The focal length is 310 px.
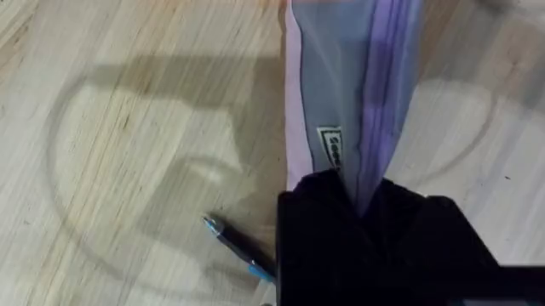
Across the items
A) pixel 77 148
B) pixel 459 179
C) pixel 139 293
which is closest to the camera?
pixel 77 148

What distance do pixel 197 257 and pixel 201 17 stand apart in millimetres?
184

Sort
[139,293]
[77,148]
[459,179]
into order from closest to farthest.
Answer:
[77,148], [139,293], [459,179]

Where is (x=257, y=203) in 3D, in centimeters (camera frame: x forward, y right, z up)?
(25.0, -1.0, -3.8)

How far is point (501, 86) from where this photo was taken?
27.1 centimetres

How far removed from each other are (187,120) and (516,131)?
28.8 cm

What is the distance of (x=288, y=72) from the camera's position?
9.18 inches

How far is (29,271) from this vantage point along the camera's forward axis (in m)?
0.23

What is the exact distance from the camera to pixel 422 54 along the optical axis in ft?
0.84

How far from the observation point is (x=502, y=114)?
27.5 centimetres

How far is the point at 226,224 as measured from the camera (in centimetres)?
24.8

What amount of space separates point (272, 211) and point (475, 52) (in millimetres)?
218

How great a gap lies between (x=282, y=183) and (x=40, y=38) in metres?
0.20

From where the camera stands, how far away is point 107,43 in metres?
0.22

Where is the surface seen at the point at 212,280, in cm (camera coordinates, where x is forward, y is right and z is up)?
(25.3, -4.7, -10.2)

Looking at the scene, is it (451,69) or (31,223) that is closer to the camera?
(31,223)

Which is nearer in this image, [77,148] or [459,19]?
[77,148]

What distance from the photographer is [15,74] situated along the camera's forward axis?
0.21m

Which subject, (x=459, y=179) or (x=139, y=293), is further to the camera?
(x=459, y=179)

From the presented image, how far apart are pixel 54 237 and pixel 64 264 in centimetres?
2.2

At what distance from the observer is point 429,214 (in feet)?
0.40

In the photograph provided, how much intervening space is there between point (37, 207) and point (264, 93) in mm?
187

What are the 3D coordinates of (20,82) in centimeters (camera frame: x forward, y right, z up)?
(21.3, -17.2, 5.1)
